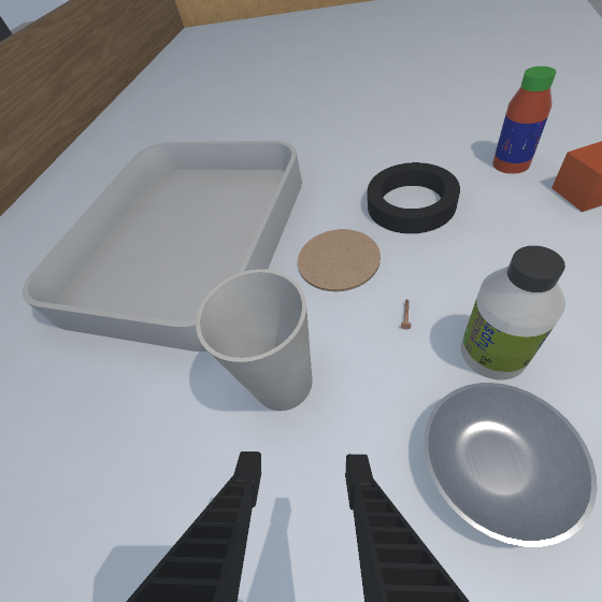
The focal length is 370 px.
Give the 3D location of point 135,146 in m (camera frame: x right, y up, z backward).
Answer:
(-0.306, 0.286, -0.684)

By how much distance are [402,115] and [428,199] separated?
0.713 feet

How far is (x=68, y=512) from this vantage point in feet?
1.000

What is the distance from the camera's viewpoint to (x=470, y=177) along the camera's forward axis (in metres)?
0.478

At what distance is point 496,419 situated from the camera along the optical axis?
289 mm

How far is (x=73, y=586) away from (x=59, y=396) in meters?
0.173

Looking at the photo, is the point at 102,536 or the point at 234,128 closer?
the point at 102,536

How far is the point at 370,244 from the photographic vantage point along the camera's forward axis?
0.429m

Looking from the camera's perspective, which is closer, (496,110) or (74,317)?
(74,317)

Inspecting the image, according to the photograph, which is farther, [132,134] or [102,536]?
[132,134]

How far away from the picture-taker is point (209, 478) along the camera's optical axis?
0.303 m

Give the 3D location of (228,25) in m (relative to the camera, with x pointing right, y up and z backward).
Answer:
(-0.206, 0.781, -1.046)

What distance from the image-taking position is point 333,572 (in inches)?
9.93

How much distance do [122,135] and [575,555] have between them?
0.864m

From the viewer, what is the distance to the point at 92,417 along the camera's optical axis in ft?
1.164

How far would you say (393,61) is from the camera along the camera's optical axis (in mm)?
726

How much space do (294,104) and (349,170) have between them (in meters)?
0.247
